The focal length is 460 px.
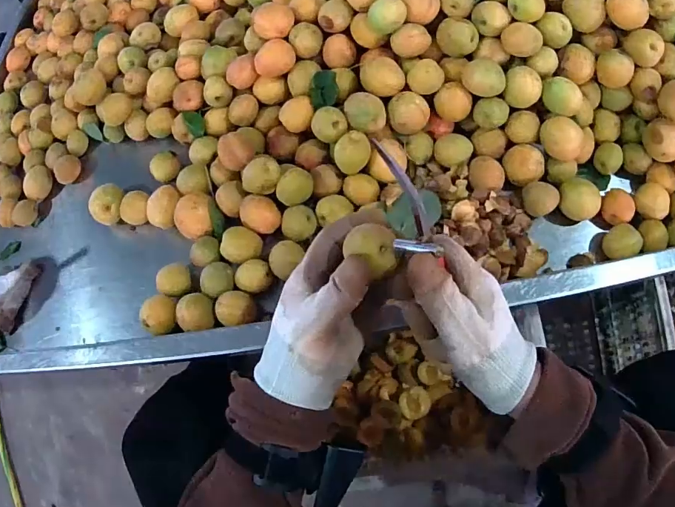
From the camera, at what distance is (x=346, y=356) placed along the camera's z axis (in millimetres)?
341

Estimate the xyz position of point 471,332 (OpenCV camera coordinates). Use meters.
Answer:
(0.082, 0.049, 0.270)

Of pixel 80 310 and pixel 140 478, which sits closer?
pixel 140 478

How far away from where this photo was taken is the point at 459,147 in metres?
0.49

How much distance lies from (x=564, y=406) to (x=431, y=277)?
0.13m

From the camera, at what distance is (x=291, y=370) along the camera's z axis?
31.4 cm

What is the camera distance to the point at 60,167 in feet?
1.86

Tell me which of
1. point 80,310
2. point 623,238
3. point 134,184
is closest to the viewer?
point 623,238

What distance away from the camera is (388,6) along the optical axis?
17.17 inches

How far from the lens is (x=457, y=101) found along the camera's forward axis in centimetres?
46.8

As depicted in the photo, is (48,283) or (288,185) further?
(48,283)

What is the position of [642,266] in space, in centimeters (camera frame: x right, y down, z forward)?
(31.9, 1.4, 40.2)

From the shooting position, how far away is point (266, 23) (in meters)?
0.48

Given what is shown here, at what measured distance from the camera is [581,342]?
0.81 meters

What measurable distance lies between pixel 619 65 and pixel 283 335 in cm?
45.0

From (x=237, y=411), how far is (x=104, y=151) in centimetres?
46.9

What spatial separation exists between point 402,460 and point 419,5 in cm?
60.4

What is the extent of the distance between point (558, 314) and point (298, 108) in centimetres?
69.2

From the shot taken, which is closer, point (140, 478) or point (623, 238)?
point (140, 478)

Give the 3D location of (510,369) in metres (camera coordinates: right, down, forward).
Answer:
(0.110, 0.075, 0.272)

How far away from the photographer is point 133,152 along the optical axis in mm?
601

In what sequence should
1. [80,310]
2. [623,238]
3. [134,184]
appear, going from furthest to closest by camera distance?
[134,184]
[80,310]
[623,238]

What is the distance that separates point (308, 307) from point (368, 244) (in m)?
0.06
